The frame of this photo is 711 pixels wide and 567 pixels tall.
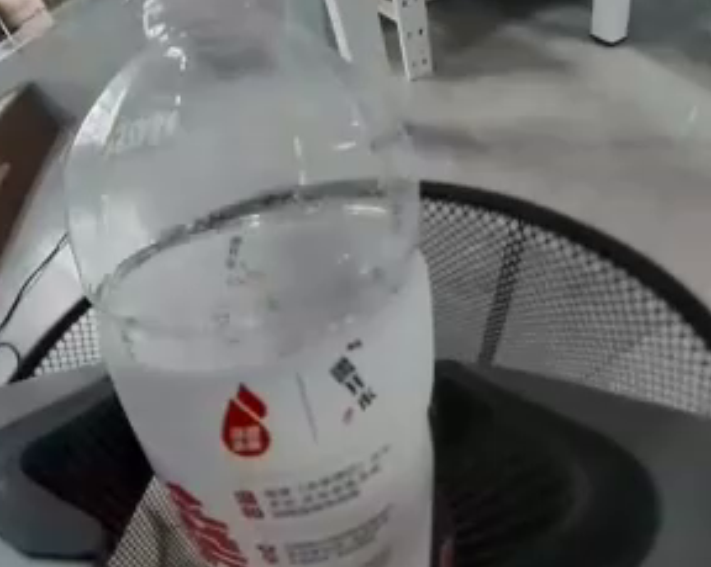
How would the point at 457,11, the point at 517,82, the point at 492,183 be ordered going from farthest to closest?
the point at 457,11 → the point at 517,82 → the point at 492,183

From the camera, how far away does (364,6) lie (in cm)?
36.1

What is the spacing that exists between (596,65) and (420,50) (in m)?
0.32

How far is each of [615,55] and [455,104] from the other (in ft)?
1.10

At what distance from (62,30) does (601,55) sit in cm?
132.6

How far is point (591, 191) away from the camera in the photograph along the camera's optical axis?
423 millimetres

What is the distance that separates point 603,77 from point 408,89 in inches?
13.39

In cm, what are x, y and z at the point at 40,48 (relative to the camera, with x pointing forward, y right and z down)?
(68.5, -90.3, -63.4)

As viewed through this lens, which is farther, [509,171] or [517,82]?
[517,82]

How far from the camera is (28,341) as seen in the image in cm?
46.3

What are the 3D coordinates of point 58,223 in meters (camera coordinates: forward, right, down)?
(0.618, -0.611, -0.094)

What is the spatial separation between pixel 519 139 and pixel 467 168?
9.5cm

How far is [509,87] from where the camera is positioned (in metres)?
0.55

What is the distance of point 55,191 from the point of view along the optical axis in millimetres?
696

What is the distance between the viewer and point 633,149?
435mm

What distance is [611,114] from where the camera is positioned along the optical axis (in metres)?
0.47

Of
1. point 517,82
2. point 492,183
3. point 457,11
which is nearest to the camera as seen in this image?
point 492,183

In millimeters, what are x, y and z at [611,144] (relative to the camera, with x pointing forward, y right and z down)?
(448, 356, -168)

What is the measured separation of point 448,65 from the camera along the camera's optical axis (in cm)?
62.5

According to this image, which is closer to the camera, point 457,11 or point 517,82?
point 517,82

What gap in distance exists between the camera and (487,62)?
60.3 centimetres

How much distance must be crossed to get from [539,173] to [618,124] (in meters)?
0.16
